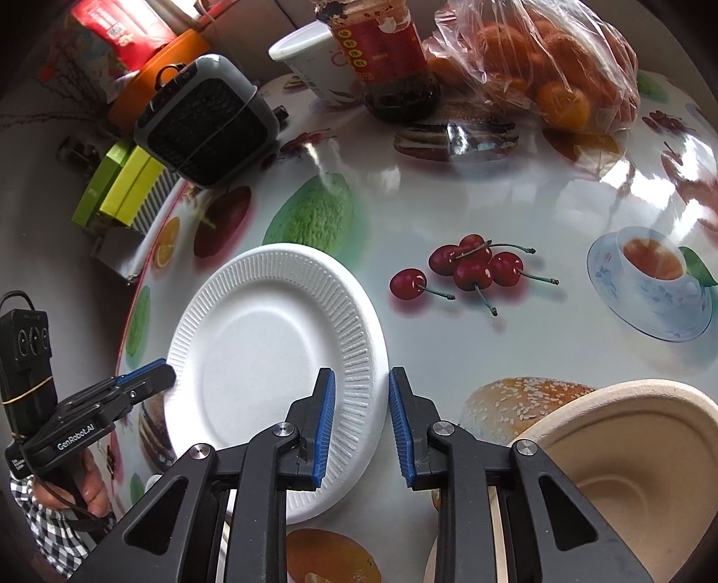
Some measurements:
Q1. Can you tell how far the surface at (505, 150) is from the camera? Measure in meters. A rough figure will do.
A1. Roughly 0.14 m.

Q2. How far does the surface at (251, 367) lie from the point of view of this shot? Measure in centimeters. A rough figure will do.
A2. 16 cm, roughly.

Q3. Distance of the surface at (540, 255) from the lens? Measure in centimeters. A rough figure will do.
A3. Roughly 12 cm from the viewpoint.

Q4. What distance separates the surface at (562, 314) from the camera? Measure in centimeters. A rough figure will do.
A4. Roughly 11 cm from the viewpoint.

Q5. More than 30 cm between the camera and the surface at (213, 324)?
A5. No.

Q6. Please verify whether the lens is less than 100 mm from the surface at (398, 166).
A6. No.

